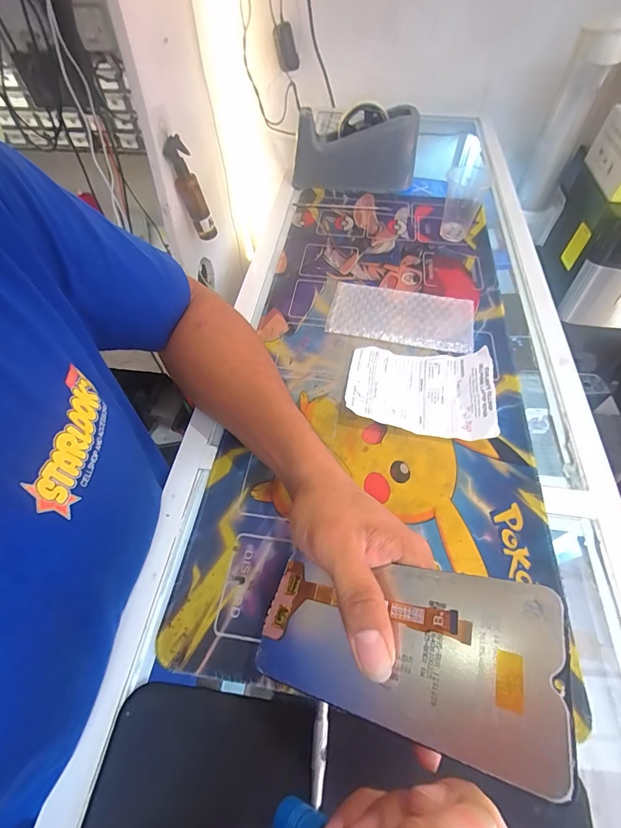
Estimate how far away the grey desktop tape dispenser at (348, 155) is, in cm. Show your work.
Opposite edges: (296, 149), (416, 149)
Actual size ≈ 19.7 cm
Size in the image = 416 - 296 = 120 px
Focal length ≈ 370 px
Distance from the camera = focal length × actual size / size in the image = 370 × 19.7 / 120 = 60.7 cm
